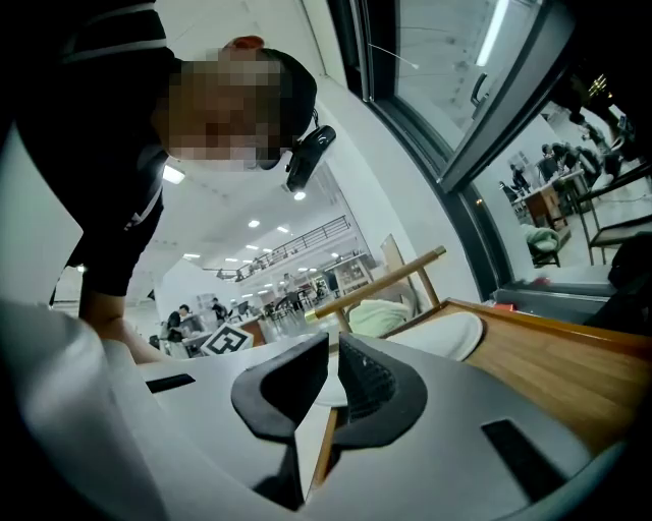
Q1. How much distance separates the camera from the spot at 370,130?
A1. 77.0 centimeters

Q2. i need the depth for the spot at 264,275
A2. 385.5 centimeters

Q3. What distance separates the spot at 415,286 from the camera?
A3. 95.7 centimeters

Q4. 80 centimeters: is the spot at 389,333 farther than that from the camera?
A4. No

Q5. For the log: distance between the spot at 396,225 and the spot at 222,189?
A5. 276.5 centimeters

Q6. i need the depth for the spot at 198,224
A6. 248.0 centimeters

